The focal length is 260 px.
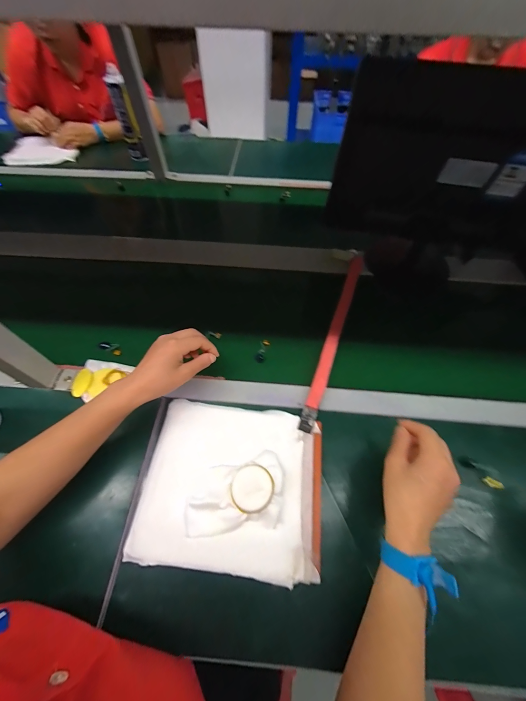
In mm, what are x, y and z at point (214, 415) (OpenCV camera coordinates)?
(-79, 107, 436)

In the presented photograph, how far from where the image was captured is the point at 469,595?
328mm

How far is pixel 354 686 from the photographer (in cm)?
24.9

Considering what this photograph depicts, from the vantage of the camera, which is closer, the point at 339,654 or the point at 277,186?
the point at 339,654

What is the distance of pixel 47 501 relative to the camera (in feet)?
1.11

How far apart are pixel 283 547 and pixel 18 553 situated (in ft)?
1.09

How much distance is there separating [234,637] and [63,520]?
0.869ft

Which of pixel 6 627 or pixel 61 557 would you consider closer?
pixel 6 627

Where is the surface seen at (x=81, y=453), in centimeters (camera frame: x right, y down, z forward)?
(-23.7, 13.4, 34.5)

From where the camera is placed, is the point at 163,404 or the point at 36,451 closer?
the point at 36,451

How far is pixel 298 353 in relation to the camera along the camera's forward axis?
0.51 meters

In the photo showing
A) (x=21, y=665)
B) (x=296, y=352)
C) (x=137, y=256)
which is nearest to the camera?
(x=21, y=665)

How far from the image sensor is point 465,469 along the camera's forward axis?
40.2 cm

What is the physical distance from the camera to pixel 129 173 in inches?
35.50

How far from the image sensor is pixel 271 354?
52.1 centimetres

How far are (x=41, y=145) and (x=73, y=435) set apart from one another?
122.6 cm

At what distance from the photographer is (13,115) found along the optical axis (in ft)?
3.27

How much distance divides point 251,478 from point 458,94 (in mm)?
655

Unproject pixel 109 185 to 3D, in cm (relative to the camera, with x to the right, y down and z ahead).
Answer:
(-52.3, -56.2, 90.1)

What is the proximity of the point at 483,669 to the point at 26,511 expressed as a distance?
54.8 centimetres

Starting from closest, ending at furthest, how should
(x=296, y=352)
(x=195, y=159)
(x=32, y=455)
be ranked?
(x=32, y=455) → (x=296, y=352) → (x=195, y=159)

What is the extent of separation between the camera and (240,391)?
18.39 inches

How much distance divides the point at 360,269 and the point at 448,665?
0.63 metres
